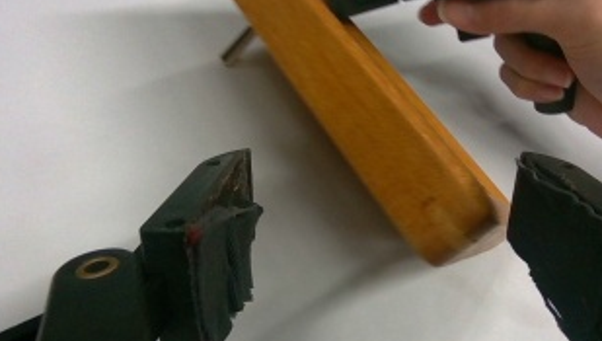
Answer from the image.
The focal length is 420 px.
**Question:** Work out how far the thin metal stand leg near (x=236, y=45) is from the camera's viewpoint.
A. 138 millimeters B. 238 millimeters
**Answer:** B

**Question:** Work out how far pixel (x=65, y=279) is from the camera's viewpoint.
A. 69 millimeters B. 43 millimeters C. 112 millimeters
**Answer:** A

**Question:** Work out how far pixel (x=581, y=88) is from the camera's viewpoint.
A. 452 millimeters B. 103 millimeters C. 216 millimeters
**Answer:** C

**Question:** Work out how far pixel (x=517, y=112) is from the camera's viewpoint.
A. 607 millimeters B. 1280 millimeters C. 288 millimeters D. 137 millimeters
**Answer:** C

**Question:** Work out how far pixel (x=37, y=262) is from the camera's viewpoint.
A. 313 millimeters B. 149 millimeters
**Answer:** B

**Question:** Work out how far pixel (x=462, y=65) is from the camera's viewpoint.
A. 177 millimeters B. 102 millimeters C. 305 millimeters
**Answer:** C

